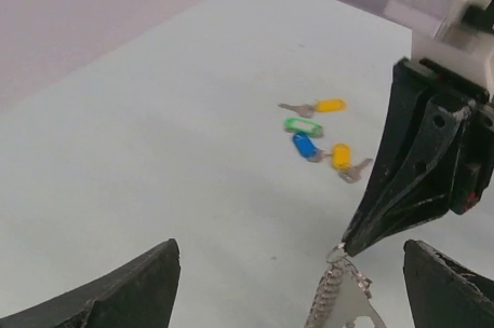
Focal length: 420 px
Moving straight along its axis, the tool tip reaches the level of the keys seen at (318, 135) after 36.0 centimetres.
With the gripper as reference, the keys seen at (318, 135) sits to the right.
